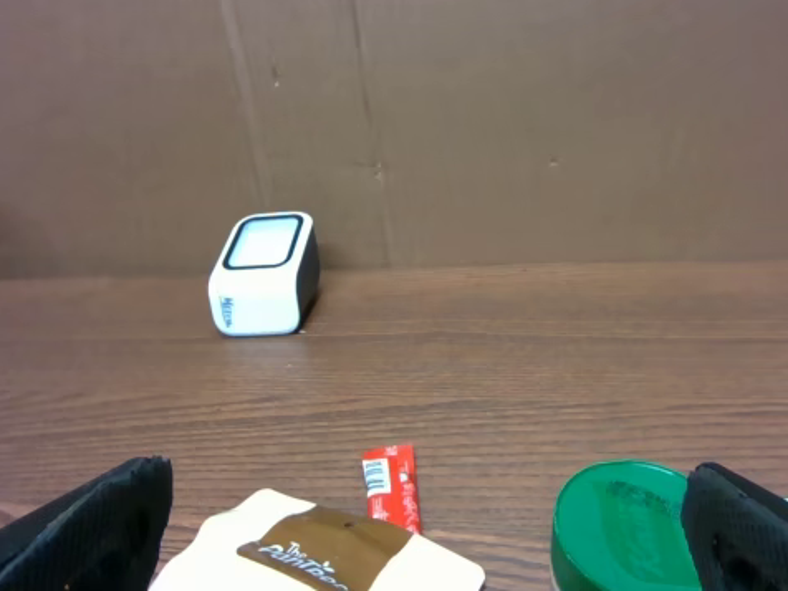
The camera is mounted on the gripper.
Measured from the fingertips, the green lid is 5.1 inches away.
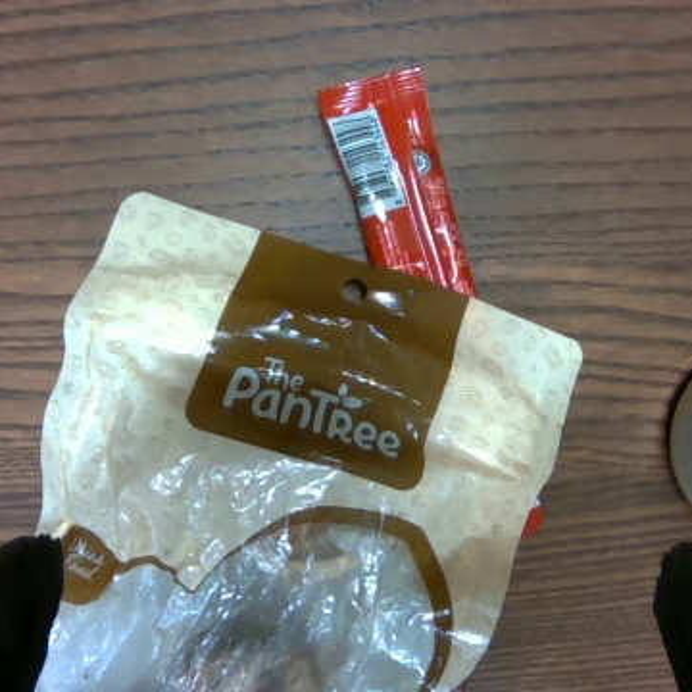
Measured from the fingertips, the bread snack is 3.4 inches away.
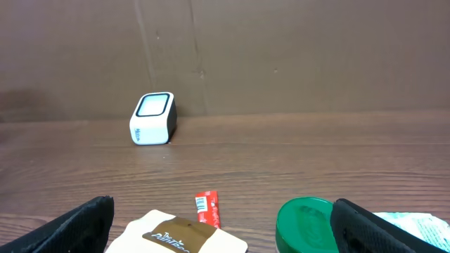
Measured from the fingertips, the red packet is 10.2 inches away.
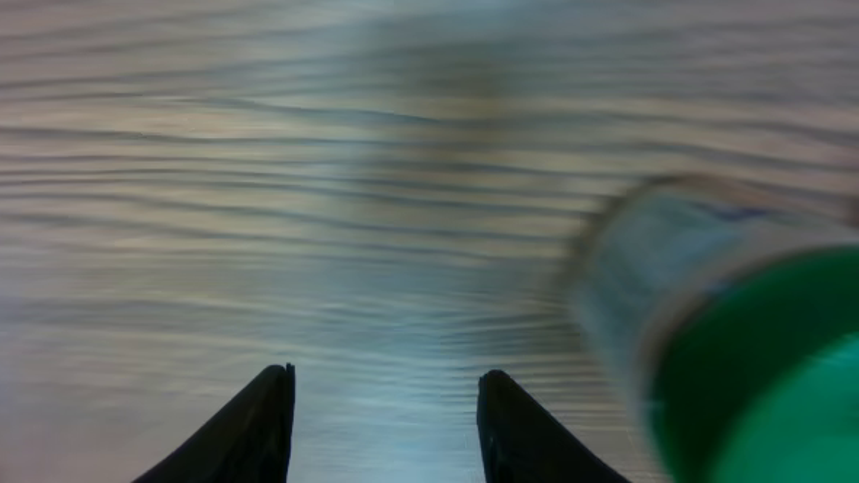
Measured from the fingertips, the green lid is 2.5 inches away.
